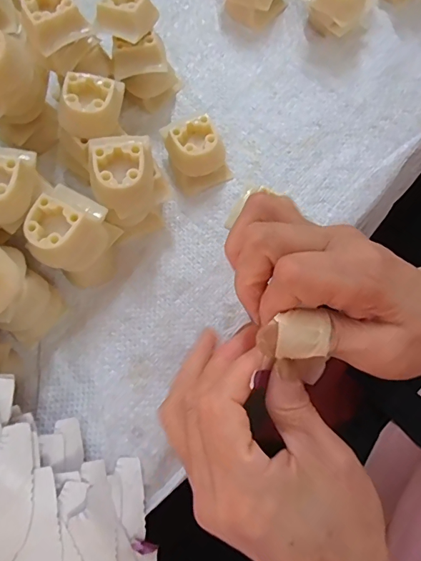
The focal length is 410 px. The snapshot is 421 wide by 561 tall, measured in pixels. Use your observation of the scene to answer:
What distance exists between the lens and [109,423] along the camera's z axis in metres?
0.266

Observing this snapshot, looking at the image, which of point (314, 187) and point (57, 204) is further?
point (314, 187)

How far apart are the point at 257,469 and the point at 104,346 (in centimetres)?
14.9

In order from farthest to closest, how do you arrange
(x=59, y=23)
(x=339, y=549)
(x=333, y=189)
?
(x=333, y=189)
(x=59, y=23)
(x=339, y=549)

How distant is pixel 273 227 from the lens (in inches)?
7.04

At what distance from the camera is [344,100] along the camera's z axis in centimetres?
32.0

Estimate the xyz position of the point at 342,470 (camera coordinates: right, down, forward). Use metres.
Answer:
(0.054, 0.078, 0.173)

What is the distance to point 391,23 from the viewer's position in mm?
333

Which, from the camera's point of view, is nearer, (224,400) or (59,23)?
(224,400)

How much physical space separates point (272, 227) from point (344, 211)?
14.0 cm

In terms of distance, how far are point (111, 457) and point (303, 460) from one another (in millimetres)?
134

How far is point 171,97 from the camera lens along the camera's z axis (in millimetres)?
323

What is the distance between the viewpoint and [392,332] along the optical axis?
0.173m

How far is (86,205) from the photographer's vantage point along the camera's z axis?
245 mm

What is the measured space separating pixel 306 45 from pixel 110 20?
0.522 feet

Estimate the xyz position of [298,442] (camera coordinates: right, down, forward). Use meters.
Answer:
(0.038, 0.070, 0.182)

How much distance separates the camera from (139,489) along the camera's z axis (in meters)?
0.257

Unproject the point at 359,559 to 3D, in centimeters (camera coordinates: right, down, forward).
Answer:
(5.7, 10.8, 16.4)

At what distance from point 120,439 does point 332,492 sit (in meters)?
0.142

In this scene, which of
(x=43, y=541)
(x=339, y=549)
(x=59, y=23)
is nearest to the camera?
(x=339, y=549)

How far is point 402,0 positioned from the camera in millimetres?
339

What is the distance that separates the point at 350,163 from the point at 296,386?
7.61 inches

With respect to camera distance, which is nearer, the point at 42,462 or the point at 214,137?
the point at 42,462
